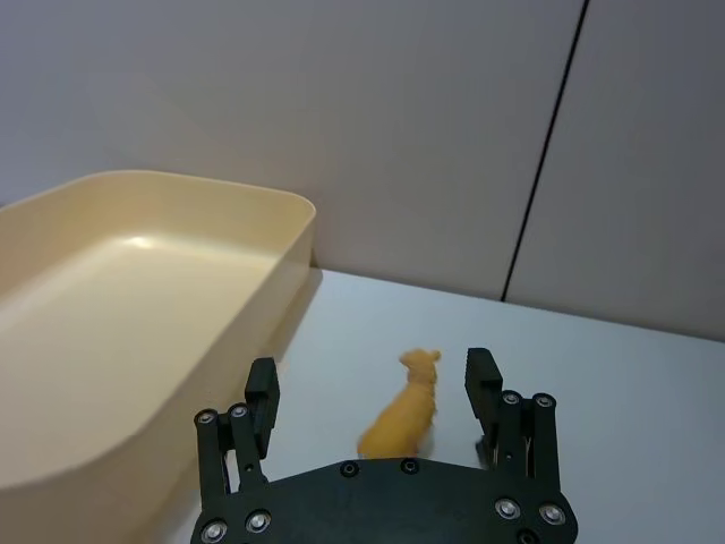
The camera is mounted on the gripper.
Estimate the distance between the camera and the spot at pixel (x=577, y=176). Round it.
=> Approximately 38 cm.
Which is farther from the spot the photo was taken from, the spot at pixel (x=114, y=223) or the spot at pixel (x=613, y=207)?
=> The spot at pixel (x=114, y=223).
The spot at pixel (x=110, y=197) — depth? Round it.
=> Approximately 46 cm.
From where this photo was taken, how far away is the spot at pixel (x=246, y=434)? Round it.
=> Approximately 14 cm.
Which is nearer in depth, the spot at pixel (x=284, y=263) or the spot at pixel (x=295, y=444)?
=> The spot at pixel (x=295, y=444).
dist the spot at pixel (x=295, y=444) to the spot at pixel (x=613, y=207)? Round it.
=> Approximately 33 cm.
